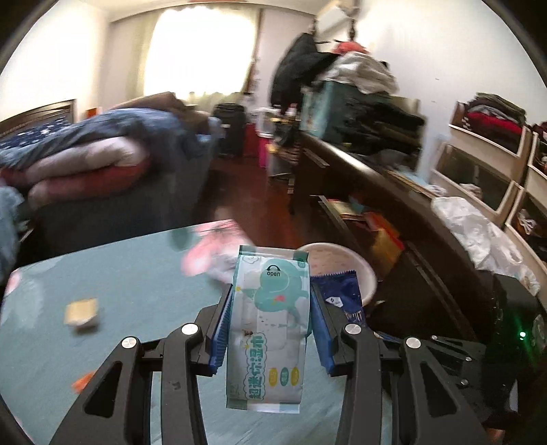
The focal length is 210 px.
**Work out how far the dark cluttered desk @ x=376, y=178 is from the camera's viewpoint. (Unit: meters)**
0.58 m

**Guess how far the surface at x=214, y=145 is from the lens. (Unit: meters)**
1.65 m

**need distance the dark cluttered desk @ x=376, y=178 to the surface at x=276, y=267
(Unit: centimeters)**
61 cm

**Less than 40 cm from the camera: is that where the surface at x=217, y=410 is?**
yes

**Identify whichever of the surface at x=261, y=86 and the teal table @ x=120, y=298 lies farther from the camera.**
the surface at x=261, y=86

